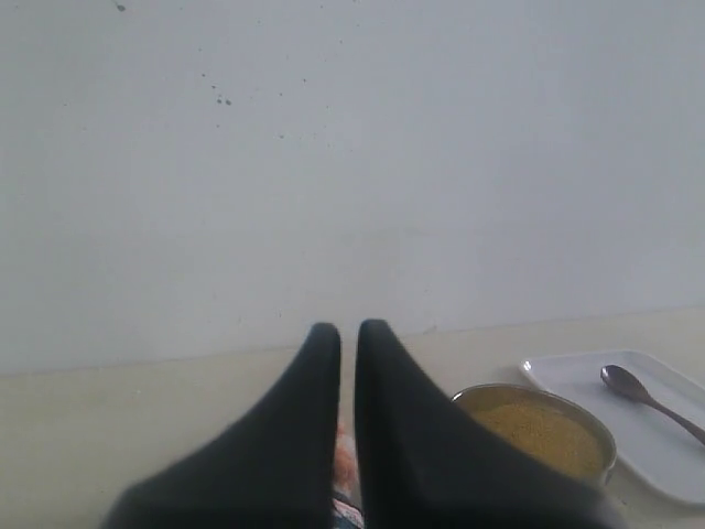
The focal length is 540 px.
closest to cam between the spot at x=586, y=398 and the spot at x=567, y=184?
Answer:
spot at x=586, y=398
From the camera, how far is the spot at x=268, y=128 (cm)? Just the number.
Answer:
64
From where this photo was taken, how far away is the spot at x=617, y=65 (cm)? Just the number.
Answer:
73
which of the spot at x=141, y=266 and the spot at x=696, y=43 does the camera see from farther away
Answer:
spot at x=696, y=43
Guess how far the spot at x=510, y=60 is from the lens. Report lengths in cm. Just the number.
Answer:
69
